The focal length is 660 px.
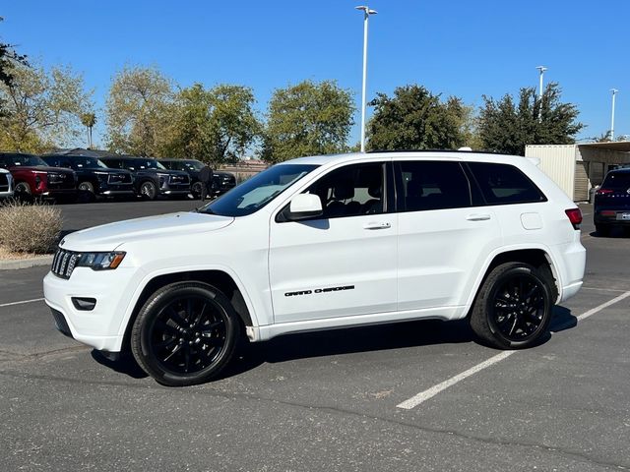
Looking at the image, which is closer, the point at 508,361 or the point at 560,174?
the point at 508,361

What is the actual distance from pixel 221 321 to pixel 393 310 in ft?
4.73

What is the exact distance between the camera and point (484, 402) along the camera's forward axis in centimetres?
471

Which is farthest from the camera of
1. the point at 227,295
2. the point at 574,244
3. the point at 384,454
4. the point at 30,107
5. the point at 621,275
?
the point at 30,107

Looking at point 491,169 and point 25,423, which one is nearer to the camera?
point 25,423

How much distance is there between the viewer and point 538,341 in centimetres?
624

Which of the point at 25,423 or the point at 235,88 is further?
the point at 235,88

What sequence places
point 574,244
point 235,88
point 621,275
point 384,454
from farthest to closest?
point 235,88, point 621,275, point 574,244, point 384,454

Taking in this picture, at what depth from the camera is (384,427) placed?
4.25 metres

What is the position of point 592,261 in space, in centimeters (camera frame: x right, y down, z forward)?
(525, 48, 1247)

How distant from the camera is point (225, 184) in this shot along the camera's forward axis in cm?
3147

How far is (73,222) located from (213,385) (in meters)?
14.0

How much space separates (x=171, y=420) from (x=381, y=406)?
1437mm

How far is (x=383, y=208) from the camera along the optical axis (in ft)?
18.2

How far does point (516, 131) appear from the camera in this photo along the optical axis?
4097 cm

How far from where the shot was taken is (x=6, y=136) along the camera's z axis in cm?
3909

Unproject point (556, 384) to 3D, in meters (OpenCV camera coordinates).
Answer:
(1.87, 1.16, 5.11)

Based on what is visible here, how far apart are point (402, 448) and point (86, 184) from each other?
24.5m

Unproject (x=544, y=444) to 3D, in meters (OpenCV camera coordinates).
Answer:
(1.39, 1.26, 3.98)

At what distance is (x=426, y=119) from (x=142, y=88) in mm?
23979

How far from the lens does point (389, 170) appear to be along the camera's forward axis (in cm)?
571

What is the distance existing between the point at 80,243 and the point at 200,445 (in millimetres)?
1899

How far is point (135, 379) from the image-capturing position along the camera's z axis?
525 centimetres
